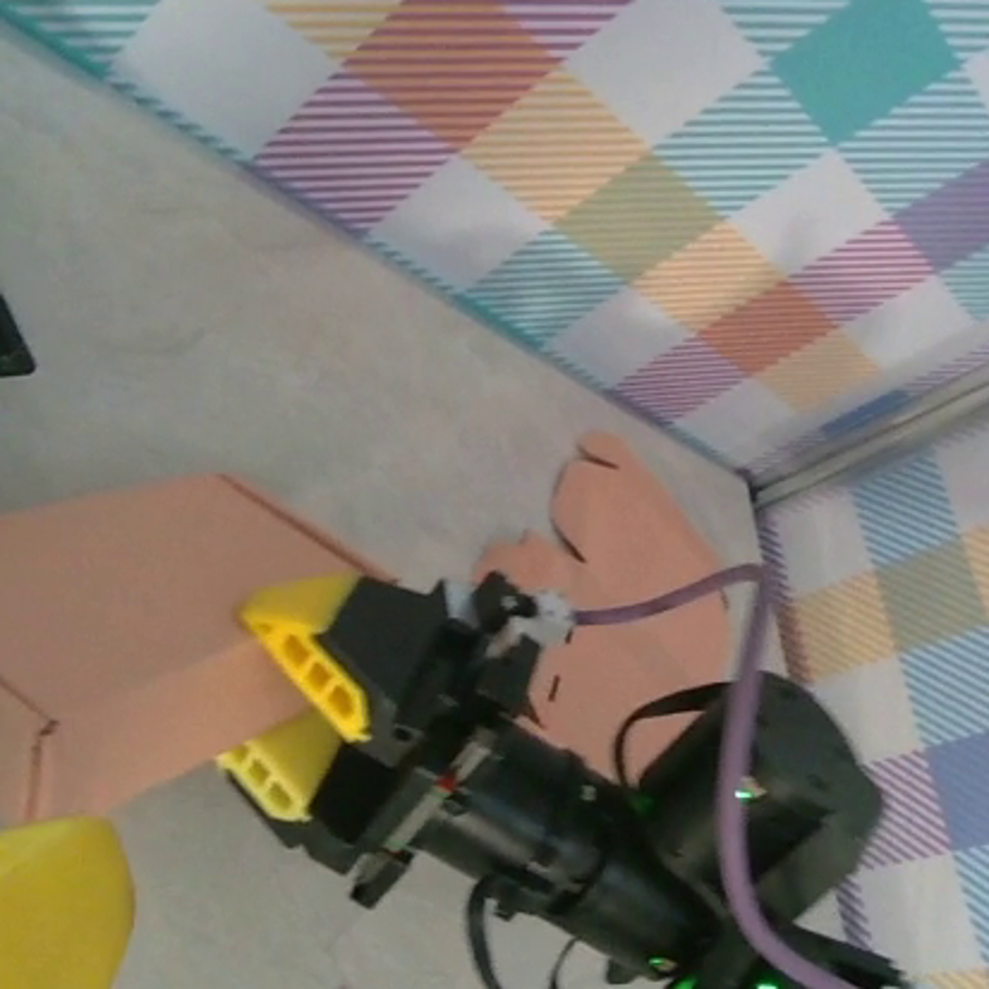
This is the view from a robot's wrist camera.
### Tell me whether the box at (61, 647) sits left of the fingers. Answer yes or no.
Yes.

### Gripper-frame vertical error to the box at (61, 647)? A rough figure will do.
Down 8 cm.

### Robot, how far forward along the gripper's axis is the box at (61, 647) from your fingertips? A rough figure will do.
16 cm.

